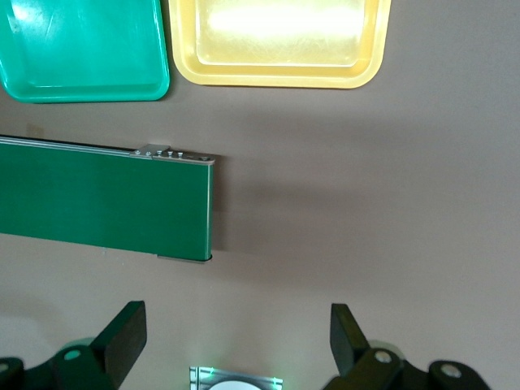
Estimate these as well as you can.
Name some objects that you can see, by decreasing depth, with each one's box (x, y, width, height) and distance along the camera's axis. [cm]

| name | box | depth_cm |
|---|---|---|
| green plastic tray | [0, 0, 170, 102] | 44.8 |
| green plastic tray | [0, 136, 214, 126] | 44.1 |
| yellow plastic tray | [169, 0, 222, 89] | 40.2 |

